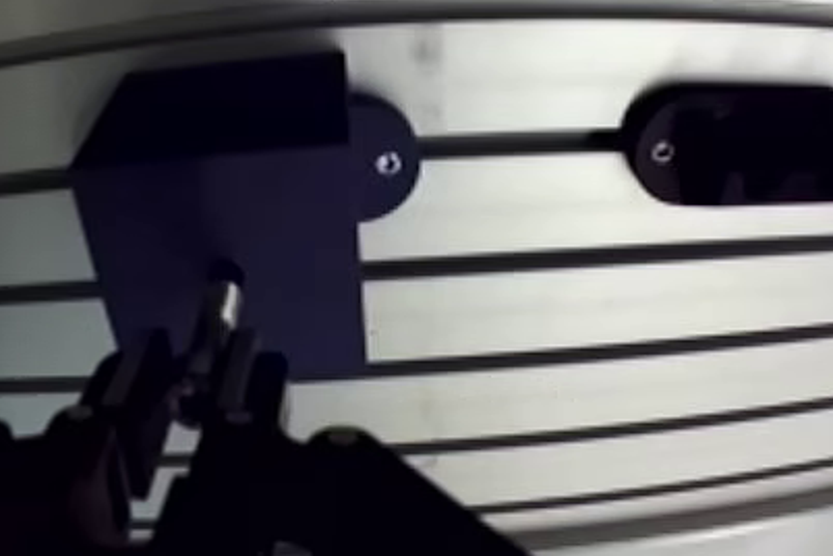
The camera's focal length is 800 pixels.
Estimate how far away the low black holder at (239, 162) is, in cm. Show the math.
True size ≈ 7.7 cm
Edges: (74, 163), (357, 224)
Size in pixels = √((357 - 74)² + (224 - 163)²) = 289 px
Distance from the camera = focal length × true size / size in pixels = 800 × 7.7 / 289 = 21.3 cm
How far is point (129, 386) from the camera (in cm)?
15.1
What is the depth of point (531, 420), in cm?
34.8
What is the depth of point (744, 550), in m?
0.403
